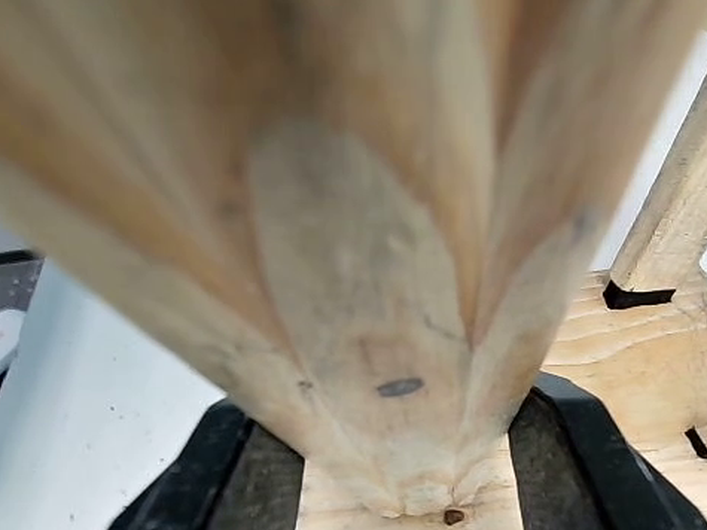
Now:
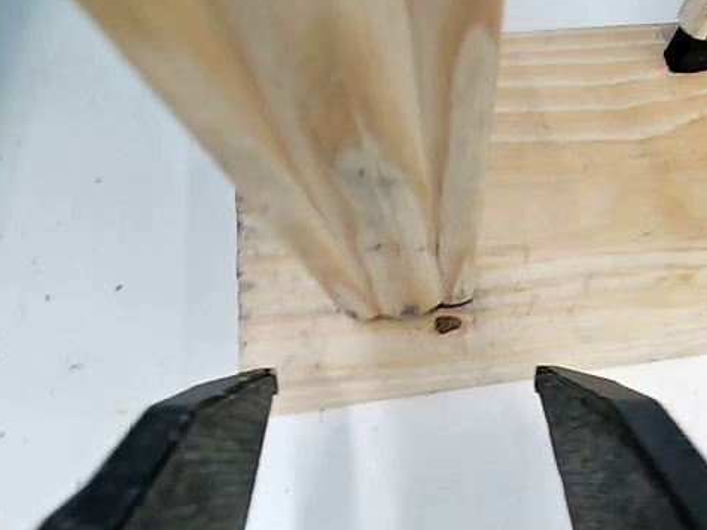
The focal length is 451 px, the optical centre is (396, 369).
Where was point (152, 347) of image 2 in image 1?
hidden
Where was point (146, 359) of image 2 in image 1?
hidden
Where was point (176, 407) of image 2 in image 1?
on the gripper
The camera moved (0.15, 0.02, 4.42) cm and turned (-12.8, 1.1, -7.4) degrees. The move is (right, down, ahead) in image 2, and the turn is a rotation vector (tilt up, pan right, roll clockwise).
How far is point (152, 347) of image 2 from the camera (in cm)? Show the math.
Match in image 1: hidden, so can't triangulate
Estimated depth ≈ 15.8 cm
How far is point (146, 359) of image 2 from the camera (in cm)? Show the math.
Match in image 1: hidden, so can't triangulate
Estimated depth ≈ 15.6 cm
